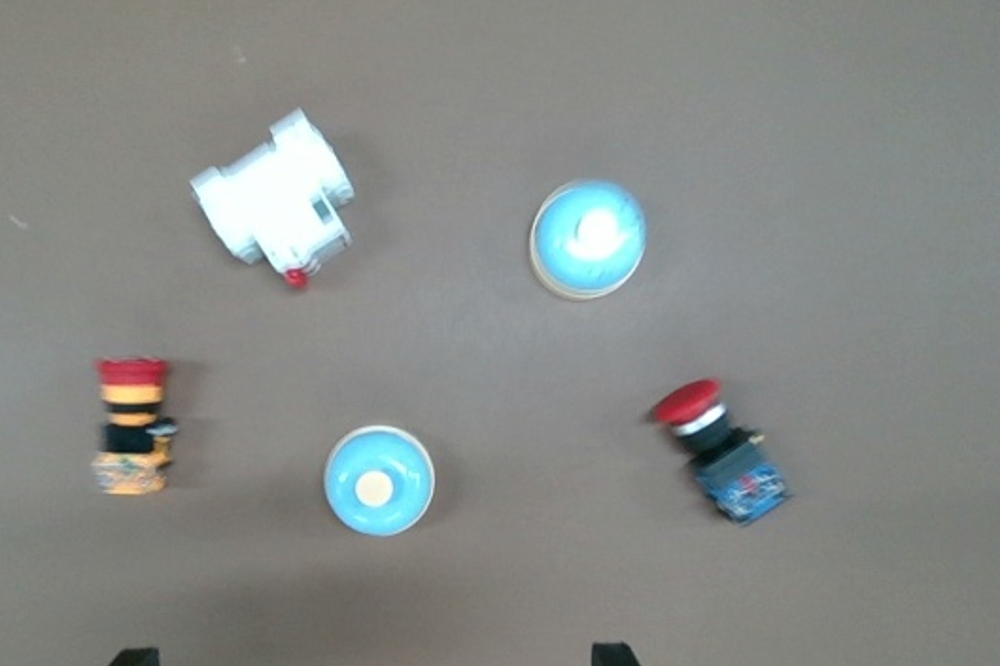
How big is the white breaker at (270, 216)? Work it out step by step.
True size: about 7.7 cm
Edges: (227, 245), (343, 168)
Size in pixels = sqrt((343 - 227)^2 + (245 - 168)^2) = 139 px
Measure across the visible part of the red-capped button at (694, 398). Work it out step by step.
True size: about 3.7 cm
Edges: (662, 420), (718, 383)
Size in pixels = sqrt((718 - 662)^2 + (420 - 383)^2) = 67 px
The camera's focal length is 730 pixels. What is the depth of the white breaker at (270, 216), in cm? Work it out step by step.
Distance = focal length * true size / size in pixels = 730 * 7.7 / 139 = 40.4 cm
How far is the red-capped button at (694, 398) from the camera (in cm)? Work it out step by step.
Distance = focal length * true size / size in pixels = 730 * 3.7 / 67 = 40.3 cm
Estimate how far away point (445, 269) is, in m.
0.43
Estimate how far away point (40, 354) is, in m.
0.44
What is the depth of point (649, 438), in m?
0.43
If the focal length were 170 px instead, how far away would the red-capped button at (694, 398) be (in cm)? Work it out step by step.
Distance = focal length * true size / size in pixels = 170 * 3.7 / 67 = 9.4 cm
